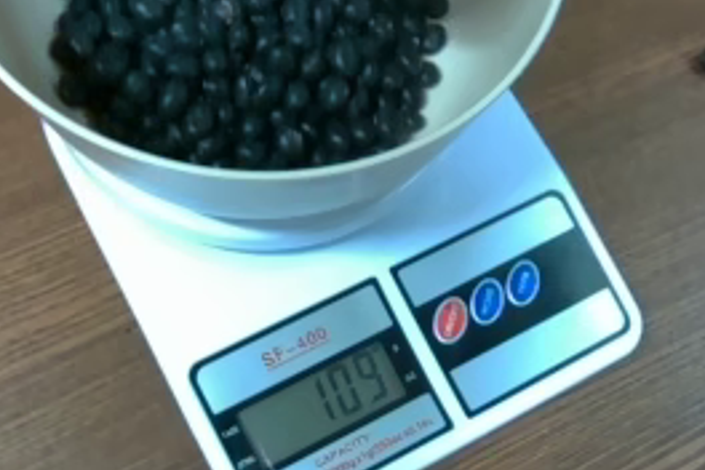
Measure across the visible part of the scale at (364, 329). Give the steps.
Physical size ≈ 15.1 cm
Opposite edges: (149, 345), (546, 147)
Apparent size = √((546 − 149)² + (345 − 147)²) = 444 px
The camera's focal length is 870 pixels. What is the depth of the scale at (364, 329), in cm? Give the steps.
Distance = focal length × physical size ÷ apparent size = 870 × 15.1 ÷ 444 = 29.6 cm
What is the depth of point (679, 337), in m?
0.316
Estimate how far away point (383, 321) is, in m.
0.282
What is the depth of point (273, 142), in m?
0.259
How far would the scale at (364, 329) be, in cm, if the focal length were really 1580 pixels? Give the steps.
Distance = focal length × physical size ÷ apparent size = 1580 × 15.1 ÷ 444 = 53.7 cm
